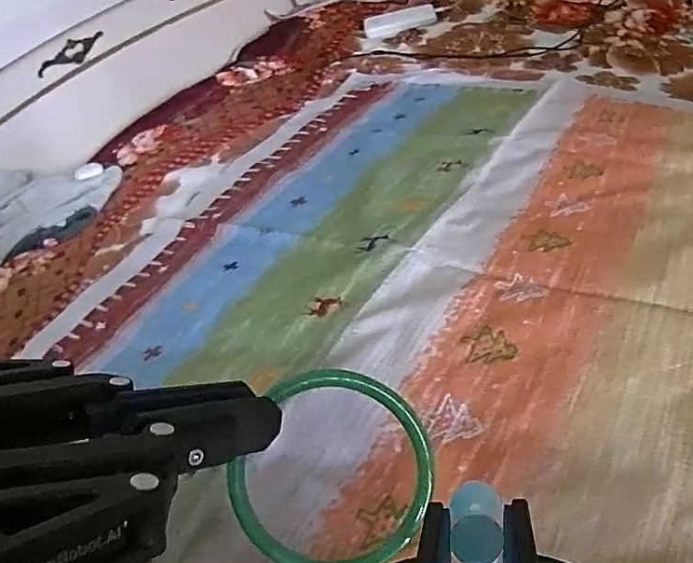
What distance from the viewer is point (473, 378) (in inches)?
14.58

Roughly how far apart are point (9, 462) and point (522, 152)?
59.0cm

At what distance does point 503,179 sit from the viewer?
0.566 metres

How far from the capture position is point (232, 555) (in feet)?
0.995

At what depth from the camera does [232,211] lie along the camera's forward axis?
648 millimetres

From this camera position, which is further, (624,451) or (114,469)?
(624,451)

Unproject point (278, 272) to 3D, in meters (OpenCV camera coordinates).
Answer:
(-0.062, -0.009, 0.521)

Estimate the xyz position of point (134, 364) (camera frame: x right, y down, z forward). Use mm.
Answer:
(-187, 64, 472)

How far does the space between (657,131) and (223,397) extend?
61.2cm

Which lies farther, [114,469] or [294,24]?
[294,24]

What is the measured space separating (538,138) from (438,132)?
0.124 metres

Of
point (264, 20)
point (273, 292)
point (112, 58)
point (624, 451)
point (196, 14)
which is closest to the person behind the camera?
point (624, 451)

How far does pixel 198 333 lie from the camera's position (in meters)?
0.483

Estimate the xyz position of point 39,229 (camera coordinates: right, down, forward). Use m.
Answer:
(-0.435, -0.089, 0.723)

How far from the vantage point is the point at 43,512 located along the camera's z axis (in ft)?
0.336

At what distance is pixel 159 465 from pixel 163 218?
59.8 cm

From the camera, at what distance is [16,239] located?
0.718 m

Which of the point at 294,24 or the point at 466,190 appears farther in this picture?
the point at 294,24

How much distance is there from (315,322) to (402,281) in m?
0.079

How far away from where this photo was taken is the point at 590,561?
24.8cm

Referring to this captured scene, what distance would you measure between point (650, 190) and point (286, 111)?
563 millimetres

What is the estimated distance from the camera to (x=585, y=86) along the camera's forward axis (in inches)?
28.59

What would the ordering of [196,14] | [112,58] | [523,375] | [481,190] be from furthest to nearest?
[196,14] → [112,58] → [481,190] → [523,375]
